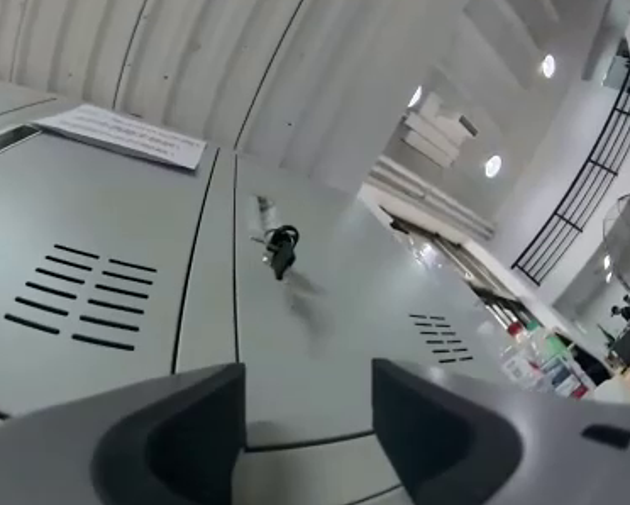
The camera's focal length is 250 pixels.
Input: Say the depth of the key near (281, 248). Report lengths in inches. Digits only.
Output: 7.0
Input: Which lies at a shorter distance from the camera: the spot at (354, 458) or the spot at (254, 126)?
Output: spot at (354, 458)
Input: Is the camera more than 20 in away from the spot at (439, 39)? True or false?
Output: True
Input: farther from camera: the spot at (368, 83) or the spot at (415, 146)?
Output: spot at (415, 146)
